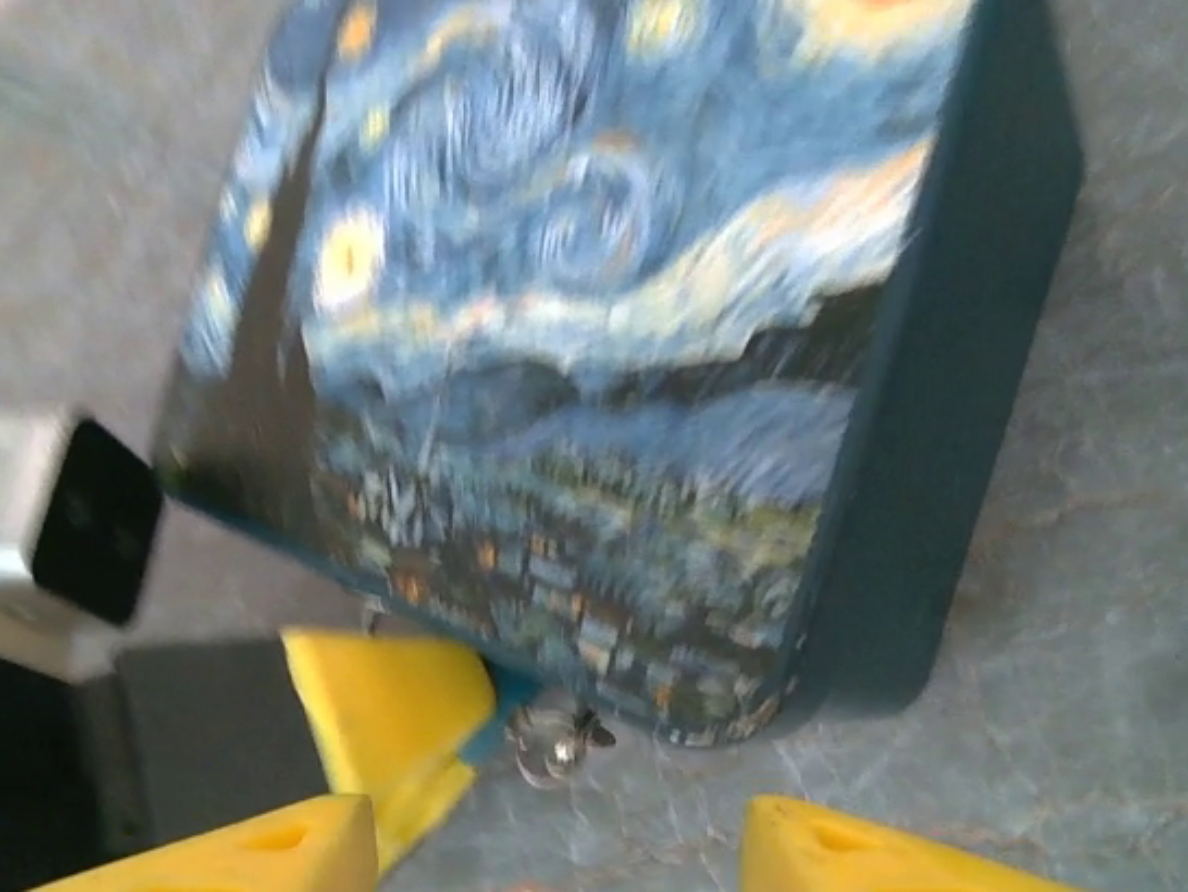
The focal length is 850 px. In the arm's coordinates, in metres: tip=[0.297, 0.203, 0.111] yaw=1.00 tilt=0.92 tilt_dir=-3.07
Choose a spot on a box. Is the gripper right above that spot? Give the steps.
Box: pixel (614, 320)
Spot straight below the gripper: (859, 783)
Offset right in the image ≈ -0.006 m
Offset up in the image ≈ 0.072 m
Image right, in the arm's axes = (cos(yaw), sin(yaw)) = (cos(1.00), sin(1.00)) = (0.540, 0.841)
Image up, in the arm's axes = (-sin(yaw), cos(yaw)) = (-0.841, 0.540)
Move = offset right × image right + offset up × image up = -0.006 × (0.540, 0.841) + 0.072 × (-0.841, 0.540) = (-0.064, 0.034) m
New position = tip + move = (0.297, 0.203) + (-0.064, 0.034) = (0.233, 0.237) m
Distance to move = √((-0.064)² + 0.034²) = 0.072 m
Lined up (within 0.02 m)? 0.072 ≥ 0.02, so no
